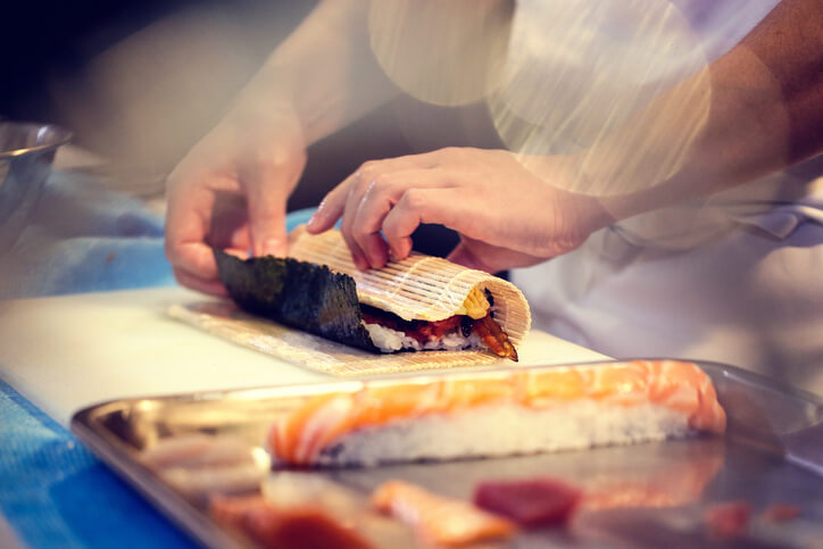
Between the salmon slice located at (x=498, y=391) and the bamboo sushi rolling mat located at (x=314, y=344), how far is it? 22.0 centimetres
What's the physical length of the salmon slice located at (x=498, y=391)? 17.2 centimetres
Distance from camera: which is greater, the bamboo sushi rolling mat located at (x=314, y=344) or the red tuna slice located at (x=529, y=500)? the bamboo sushi rolling mat
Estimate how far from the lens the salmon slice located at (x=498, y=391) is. 48.8 centimetres
